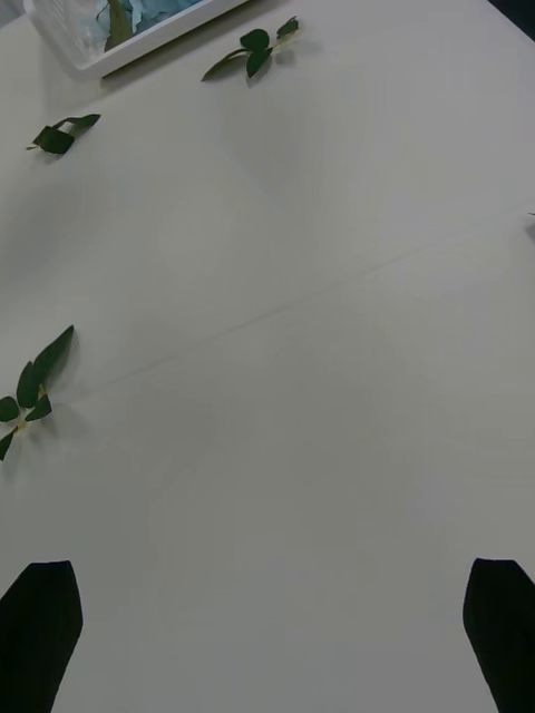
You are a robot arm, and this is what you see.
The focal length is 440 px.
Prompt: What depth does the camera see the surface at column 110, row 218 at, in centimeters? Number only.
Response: 55.2

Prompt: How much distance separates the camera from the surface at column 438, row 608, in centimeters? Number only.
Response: 29.6

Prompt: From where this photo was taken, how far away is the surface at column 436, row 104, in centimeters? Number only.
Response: 46.9

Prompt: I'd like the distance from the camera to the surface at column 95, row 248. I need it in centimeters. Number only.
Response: 53.8

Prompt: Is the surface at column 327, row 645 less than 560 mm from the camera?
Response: Yes.

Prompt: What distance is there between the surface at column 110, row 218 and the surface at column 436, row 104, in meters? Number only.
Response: 0.401

